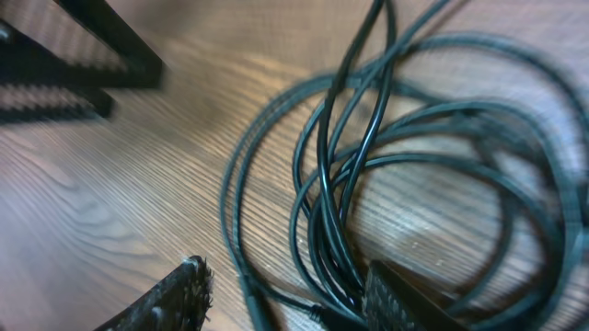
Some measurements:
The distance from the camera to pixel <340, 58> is 7 in.
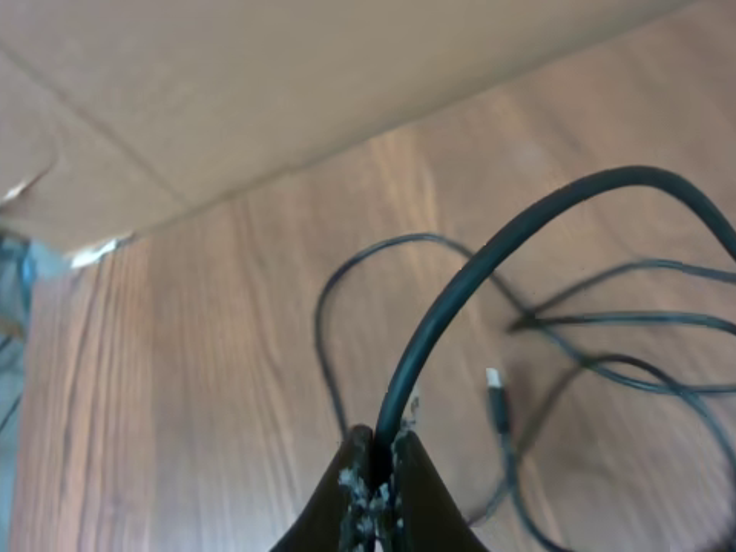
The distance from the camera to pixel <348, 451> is 3 in.
